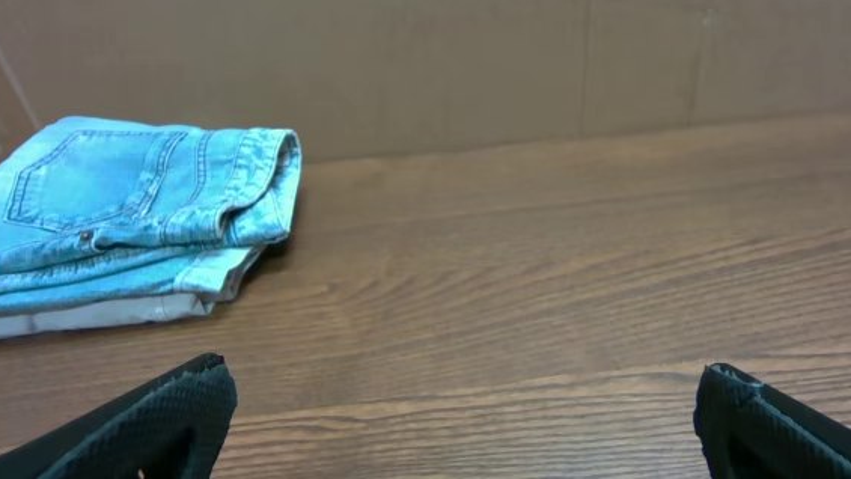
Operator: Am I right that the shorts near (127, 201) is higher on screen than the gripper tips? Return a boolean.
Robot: true
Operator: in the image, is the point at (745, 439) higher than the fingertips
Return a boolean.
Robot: false
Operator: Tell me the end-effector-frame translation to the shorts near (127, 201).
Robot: left by 28.9 centimeters, down by 10.3 centimeters and forward by 30.1 centimeters
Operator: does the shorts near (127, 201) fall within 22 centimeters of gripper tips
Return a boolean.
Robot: false
